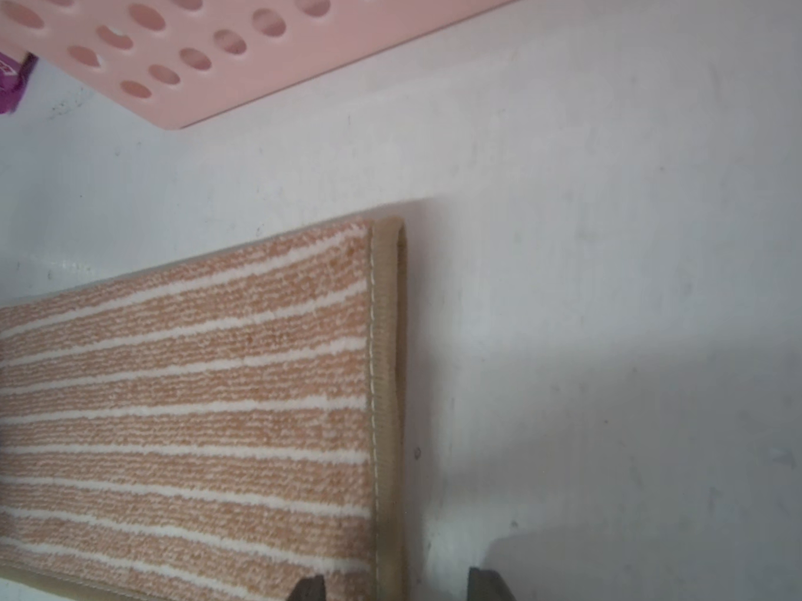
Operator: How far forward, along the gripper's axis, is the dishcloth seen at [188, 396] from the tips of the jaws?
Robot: 0.053 m
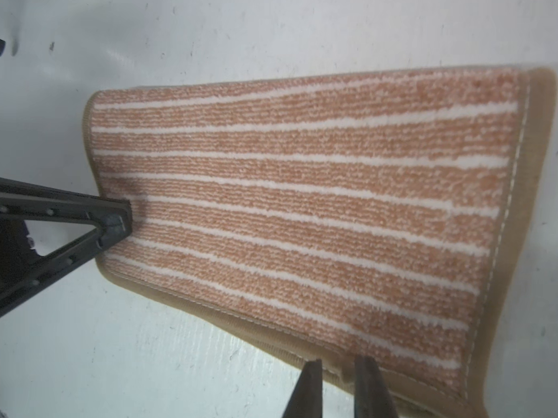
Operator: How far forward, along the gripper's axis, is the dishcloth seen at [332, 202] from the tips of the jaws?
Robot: 0.041 m
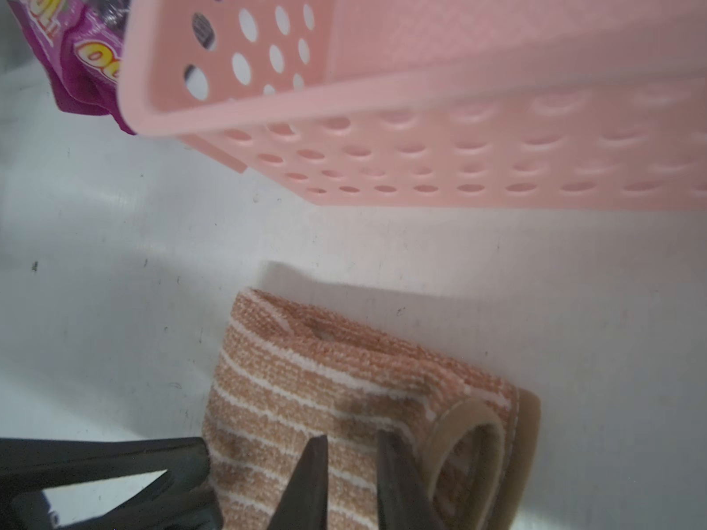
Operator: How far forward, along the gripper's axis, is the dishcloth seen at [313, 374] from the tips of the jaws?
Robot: 0.022 m
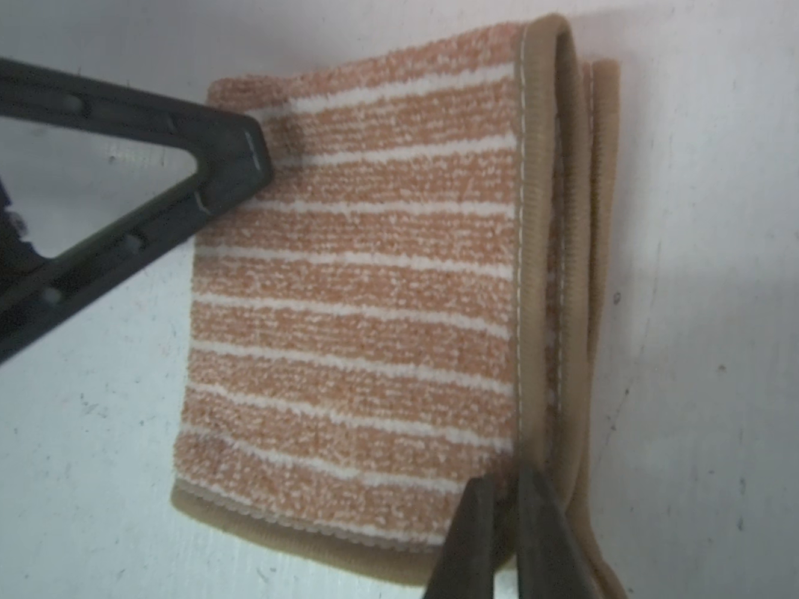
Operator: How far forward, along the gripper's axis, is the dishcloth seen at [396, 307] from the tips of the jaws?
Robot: 0.026 m
